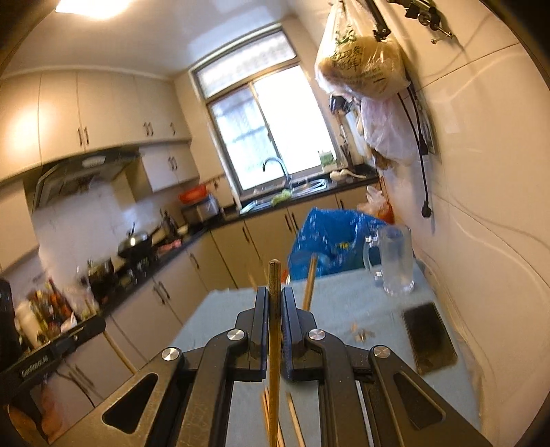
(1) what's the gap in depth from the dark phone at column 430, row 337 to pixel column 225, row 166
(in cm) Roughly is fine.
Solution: 186
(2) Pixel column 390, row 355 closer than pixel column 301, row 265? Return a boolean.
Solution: true
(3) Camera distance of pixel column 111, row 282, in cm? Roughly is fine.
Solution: 105
